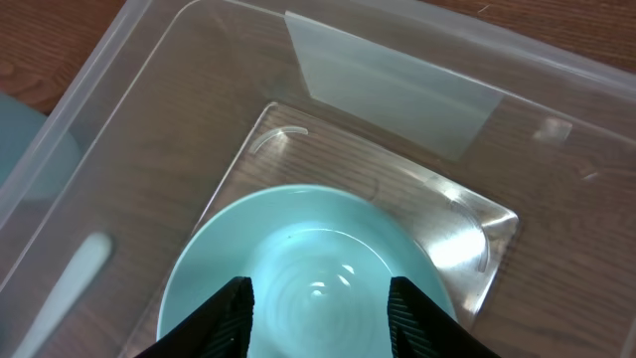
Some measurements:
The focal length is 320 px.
The hand-frame displacement from the fingertips to the container at 151,132 is 8.4 cm to the left, 2.4 cm up and 8.6 cm forward.
The lateral shift required before the jaws line up with the teal bowl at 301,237 is 0.7 cm to the left.
The axial distance from the jaws to the teal bowl is 6.2 cm.
